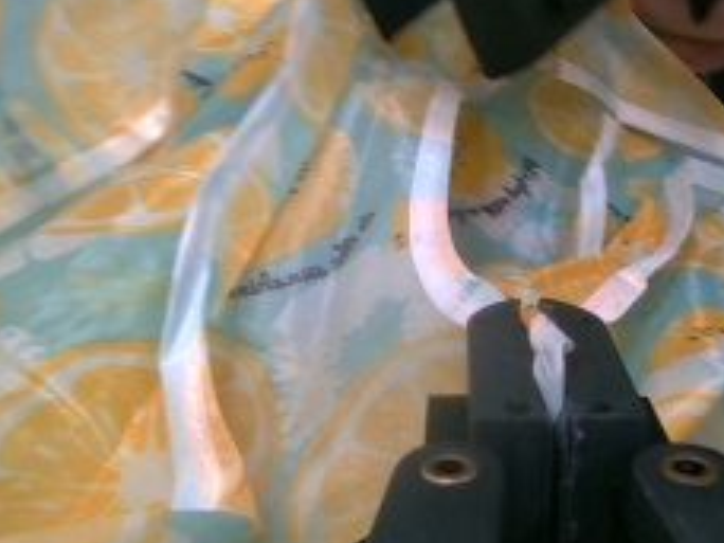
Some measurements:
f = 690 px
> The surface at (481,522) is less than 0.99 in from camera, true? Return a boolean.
False
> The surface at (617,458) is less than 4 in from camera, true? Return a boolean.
True
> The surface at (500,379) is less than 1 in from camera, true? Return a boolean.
False
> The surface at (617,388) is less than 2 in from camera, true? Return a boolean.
False
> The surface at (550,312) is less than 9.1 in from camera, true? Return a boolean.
True
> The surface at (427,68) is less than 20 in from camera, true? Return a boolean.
True
